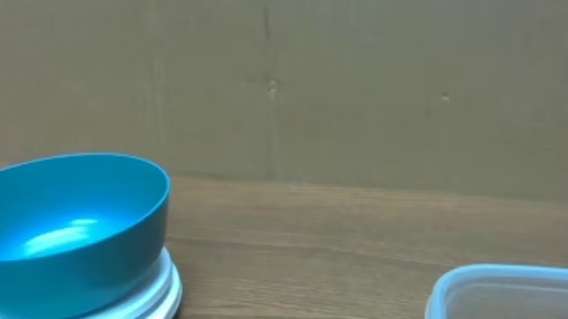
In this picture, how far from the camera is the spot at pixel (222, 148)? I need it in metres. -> 0.653 metres
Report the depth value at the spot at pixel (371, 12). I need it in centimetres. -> 55.8 centimetres
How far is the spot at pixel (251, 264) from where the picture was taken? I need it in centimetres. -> 47.5 centimetres
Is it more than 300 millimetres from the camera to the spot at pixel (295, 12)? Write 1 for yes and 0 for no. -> 1
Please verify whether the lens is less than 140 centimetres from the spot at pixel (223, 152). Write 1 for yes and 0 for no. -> 1
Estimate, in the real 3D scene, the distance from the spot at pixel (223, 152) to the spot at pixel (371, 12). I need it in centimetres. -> 23.8 centimetres
